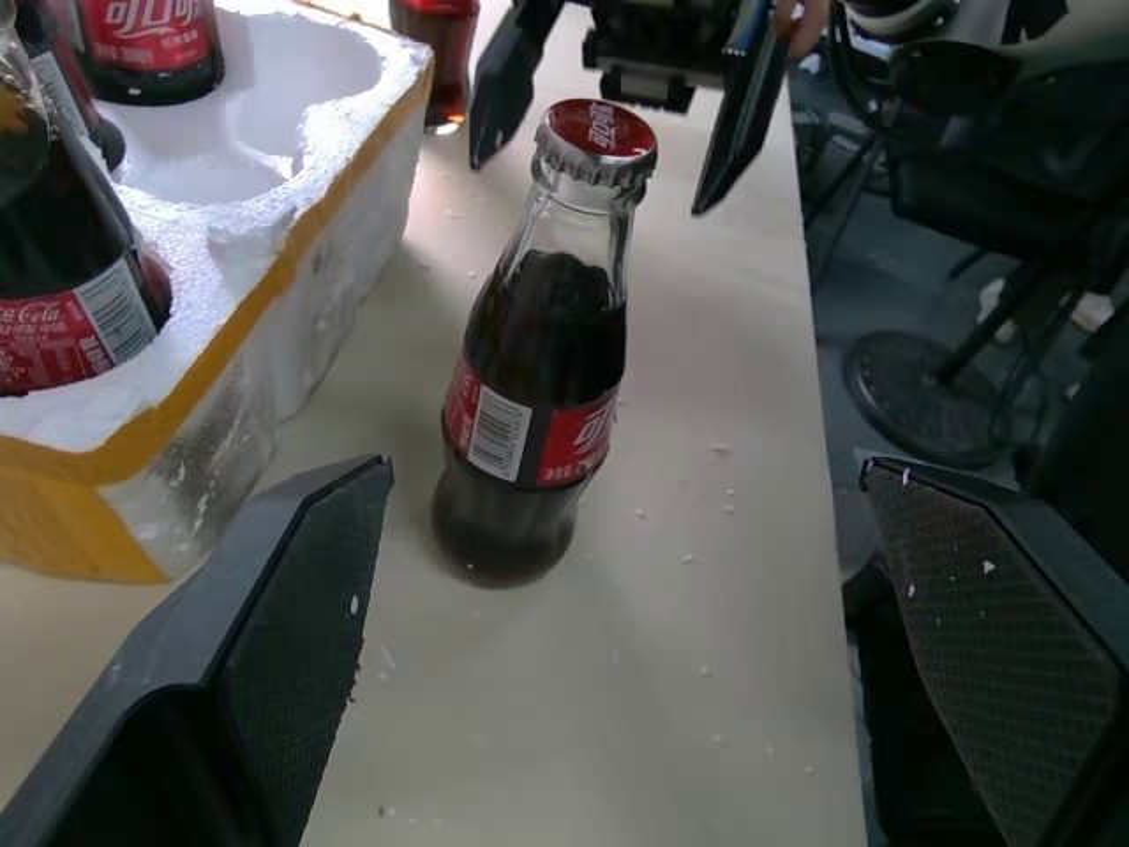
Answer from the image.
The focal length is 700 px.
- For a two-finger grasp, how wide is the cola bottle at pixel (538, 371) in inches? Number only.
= 1.7
